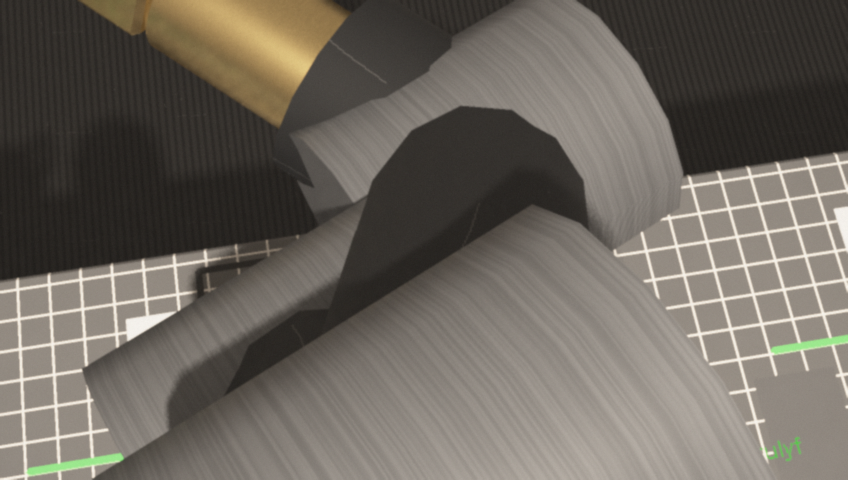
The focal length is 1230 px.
Behind point [395, 272], at a greater camera distance, sits point [326, 289], by 0.050 metres.
Of point [362, 398] and point [312, 196], the camera is closer to point [362, 398].
Looking through the camera, point [322, 200] is about 0.470 metres away.
Point [433, 303] sits 0.257 metres from the camera.
The Euclidean distance from point [433, 303] to point [322, 200] measures 0.219 metres.
The distance between the lens and point [376, 219] is 0.366 metres.
The direct distance between point [326, 289] and point [395, 272] works out to 0.055 metres.
